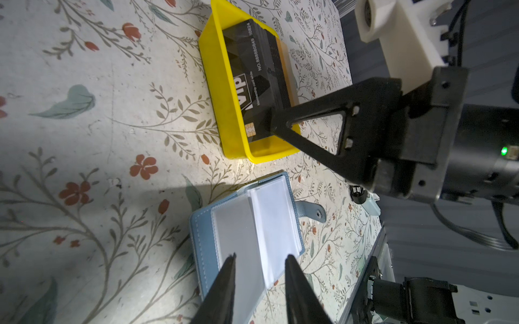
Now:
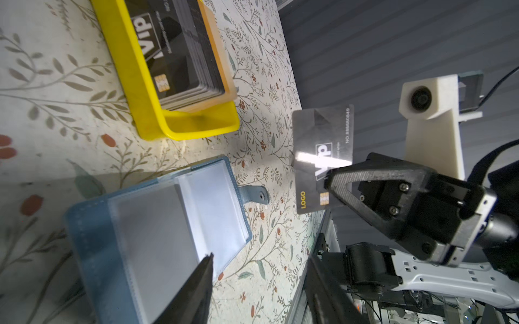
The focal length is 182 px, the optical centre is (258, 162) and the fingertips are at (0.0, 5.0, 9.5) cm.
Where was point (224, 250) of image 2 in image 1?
[281, 259]
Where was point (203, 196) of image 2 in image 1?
[267, 208]
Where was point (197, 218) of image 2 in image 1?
[262, 228]
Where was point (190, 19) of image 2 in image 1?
[270, 58]
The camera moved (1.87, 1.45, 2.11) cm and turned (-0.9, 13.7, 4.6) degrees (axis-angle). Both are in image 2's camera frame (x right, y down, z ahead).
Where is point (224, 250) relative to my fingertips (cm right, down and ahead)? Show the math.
Match in image 1: (281, 259)
Lens distortion: small
Without the rotation = (281, 259) rotated by (0.9, -13.7, -4.6) degrees = (245, 254)
Shift in x = 245 − 224 = 21 px
Pixels from centre = 245 − 258 = -13 px
Depth = (focal length × move right − pixels from centre × move ahead) ÷ shift = (182 × 1.87 − (-13) × 2.11) ÷ 21 = (340.34 − (-27.43)) ÷ 21 = 367.77 ÷ 21 = 17.5 cm
Right of the camera ≈ -3.3 cm
Down from the camera ≈ 8.0 cm
From the fingertips = (right, down, depth) − fingertips = (-3.3, 8.0, 17.5) − (0.0, 5.0, 9.5) = (-3.3, 3.0, 8.0) cm
If I closed now, would that point be between the fingertips? no
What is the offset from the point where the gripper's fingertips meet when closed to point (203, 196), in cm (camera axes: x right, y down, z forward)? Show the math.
Match in image 1: (267, 208)
Lens distortion: small
Without the rotation = (267, 208) rotated by (0.9, -13.7, -4.6) degrees = (227, 206)
Shift in x = 227 − 203 = 24 px
Pixels from centre = 227 − 258 = -31 px
Depth = (focal length × move right − pixels from centre × move ahead) ÷ shift = (182 × 1.87 − (-31) × 2.11) ÷ 24 = (340.34 − (-65.41)) ÷ 24 = 405.75 ÷ 24 = 16.9 cm
Right of the camera ≈ -5.1 cm
Down from the camera ≈ 3.0 cm
From the fingertips = (right, down, depth) − fingertips = (-5.1, 3.0, 16.9) − (0.0, 5.0, 9.5) = (-5.1, -2.0, 7.4) cm
If I closed now, would that point be between the fingertips? no
